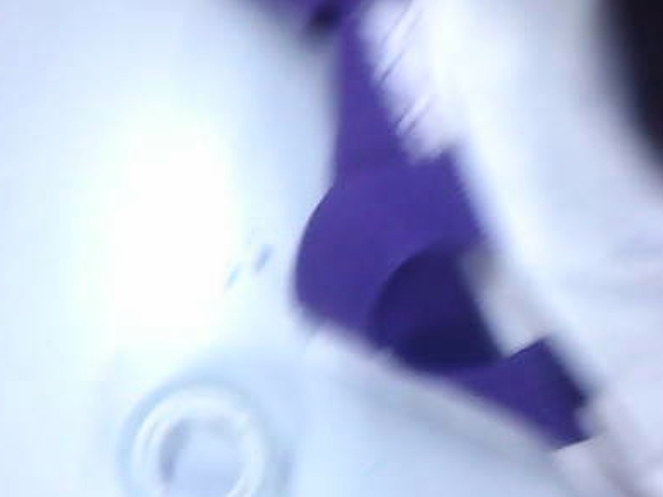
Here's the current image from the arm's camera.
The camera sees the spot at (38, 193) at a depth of 26 centimetres.
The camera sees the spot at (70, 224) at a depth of 26 centimetres.
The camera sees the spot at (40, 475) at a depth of 23 centimetres.
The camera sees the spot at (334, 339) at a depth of 25 centimetres.
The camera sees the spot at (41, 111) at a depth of 27 centimetres.
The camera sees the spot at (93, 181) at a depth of 26 centimetres.
